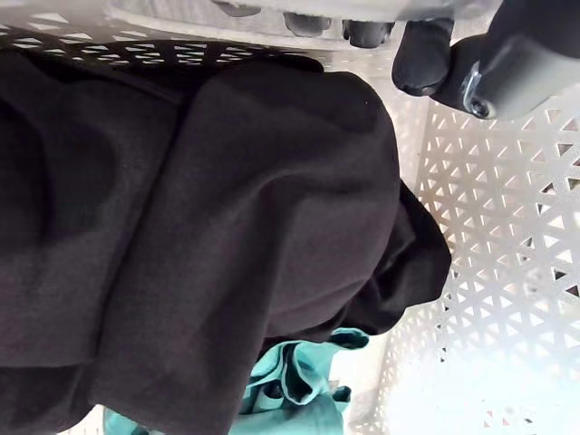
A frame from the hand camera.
[INFO] the spot at (478, 284) vs the spot at (145, 56) farther: The spot at (478, 284).
[INFO] range offset the spot at (566, 300) behind the spot at (449, 83): 71 millimetres.
[INFO] distance camera to the spot at (553, 207): 132 millimetres.
[INFO] the spot at (466, 326) depth: 188 millimetres.
